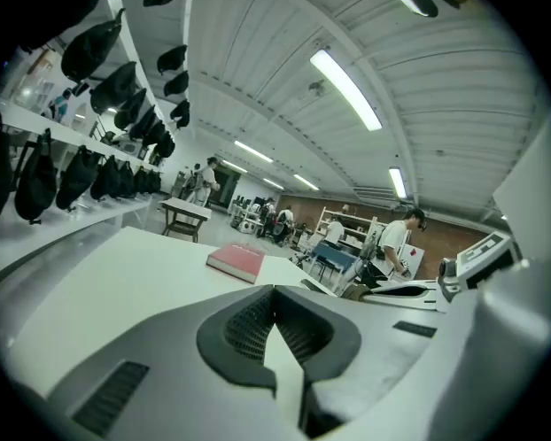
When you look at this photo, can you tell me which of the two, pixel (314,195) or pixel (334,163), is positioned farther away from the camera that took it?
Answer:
pixel (314,195)
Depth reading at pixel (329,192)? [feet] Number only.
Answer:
17
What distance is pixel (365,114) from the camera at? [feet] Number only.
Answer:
4
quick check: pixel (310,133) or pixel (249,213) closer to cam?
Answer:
pixel (310,133)
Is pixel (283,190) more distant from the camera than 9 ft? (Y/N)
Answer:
Y
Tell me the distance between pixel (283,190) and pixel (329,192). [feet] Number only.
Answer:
7
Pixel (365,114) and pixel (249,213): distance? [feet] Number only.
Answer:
14
